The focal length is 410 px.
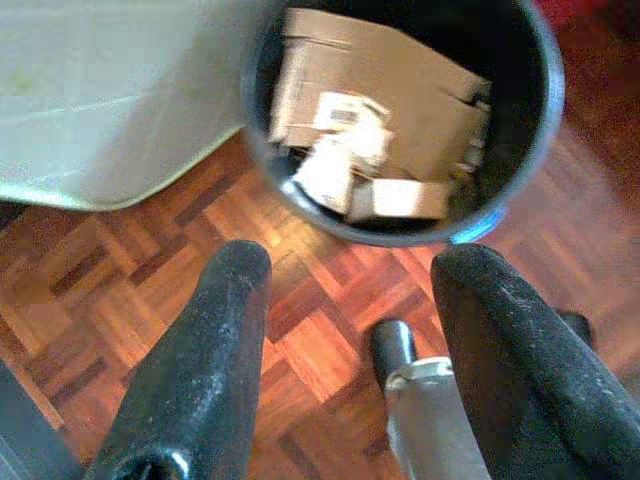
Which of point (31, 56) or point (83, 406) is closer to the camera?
point (31, 56)

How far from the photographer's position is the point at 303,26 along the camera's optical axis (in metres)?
0.434

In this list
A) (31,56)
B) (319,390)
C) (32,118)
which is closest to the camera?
(31,56)

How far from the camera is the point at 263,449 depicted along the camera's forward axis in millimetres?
638

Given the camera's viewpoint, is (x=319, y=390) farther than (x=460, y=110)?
Yes

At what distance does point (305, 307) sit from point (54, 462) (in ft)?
1.570

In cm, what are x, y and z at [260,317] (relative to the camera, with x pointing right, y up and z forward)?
(-1.2, -1.6, 8.1)

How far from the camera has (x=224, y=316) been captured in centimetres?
6.7

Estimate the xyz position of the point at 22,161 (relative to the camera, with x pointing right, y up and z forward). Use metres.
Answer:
(-0.309, 0.080, 0.414)

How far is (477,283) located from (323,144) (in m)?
0.462

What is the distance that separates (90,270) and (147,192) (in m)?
0.176

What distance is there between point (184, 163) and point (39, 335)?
1.284 feet

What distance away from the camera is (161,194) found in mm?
693

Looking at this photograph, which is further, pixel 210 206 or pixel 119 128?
pixel 210 206

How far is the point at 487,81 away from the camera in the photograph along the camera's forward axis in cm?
44.3

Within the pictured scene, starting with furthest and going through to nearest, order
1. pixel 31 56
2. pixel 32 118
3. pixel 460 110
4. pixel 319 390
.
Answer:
pixel 319 390 > pixel 460 110 > pixel 32 118 > pixel 31 56

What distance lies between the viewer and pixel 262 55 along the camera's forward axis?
16.13 inches

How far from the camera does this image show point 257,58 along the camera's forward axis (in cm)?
40.3

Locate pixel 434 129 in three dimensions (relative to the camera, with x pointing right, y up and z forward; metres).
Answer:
(0.134, 0.130, 0.477)

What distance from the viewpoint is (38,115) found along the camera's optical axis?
379mm

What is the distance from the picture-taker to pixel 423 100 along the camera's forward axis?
1.569ft

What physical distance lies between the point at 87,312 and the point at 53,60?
475mm

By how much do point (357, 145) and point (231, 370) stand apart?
47.8 centimetres
